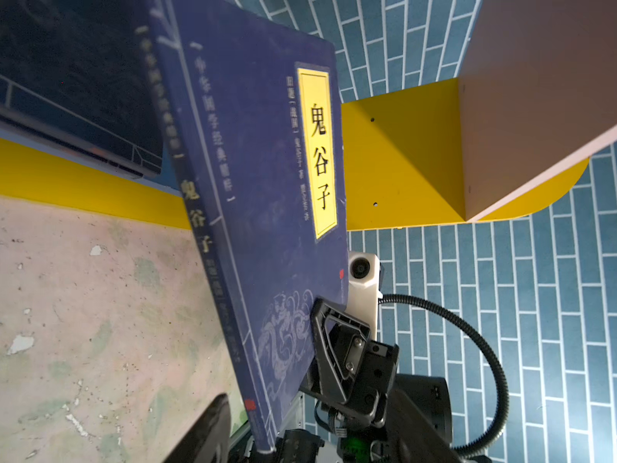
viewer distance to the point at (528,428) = 59.4 cm
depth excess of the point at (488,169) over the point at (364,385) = 10.6 cm
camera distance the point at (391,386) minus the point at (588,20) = 4.5 cm
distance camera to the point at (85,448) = 24.1 cm
